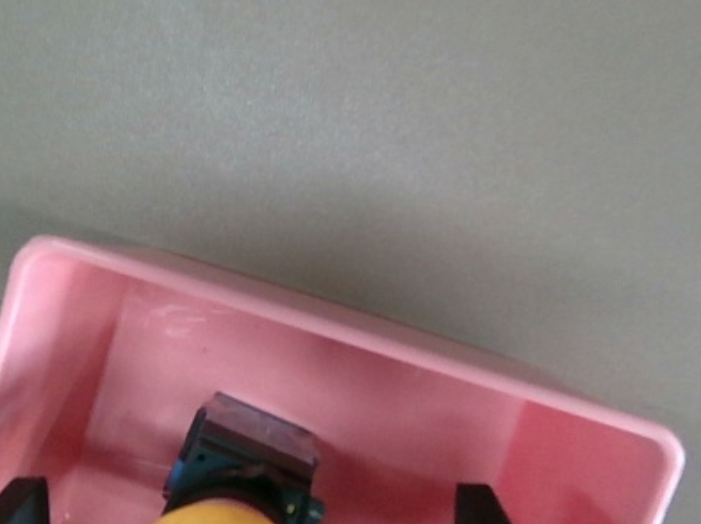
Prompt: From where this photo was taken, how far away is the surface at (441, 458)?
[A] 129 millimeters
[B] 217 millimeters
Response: [B] 217 millimeters

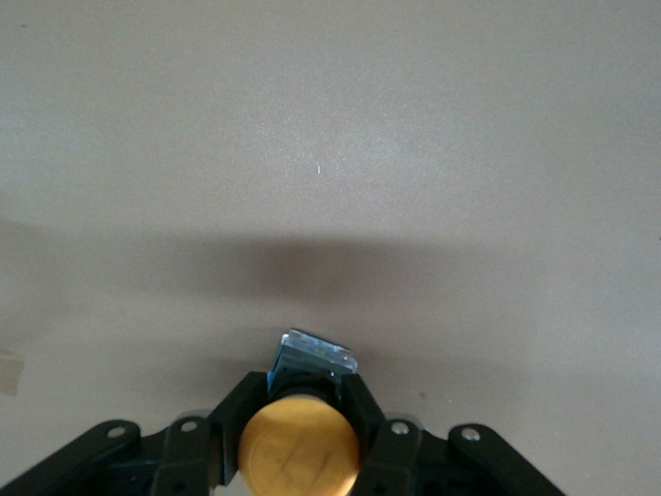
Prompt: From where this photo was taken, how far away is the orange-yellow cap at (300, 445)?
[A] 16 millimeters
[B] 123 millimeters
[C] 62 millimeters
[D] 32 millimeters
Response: [B] 123 millimeters

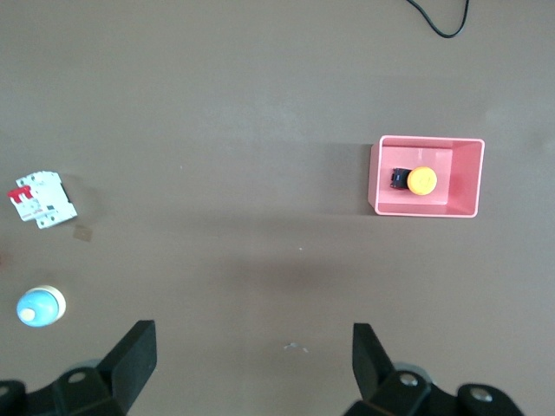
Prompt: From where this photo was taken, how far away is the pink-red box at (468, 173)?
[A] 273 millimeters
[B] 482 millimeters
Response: [B] 482 millimeters

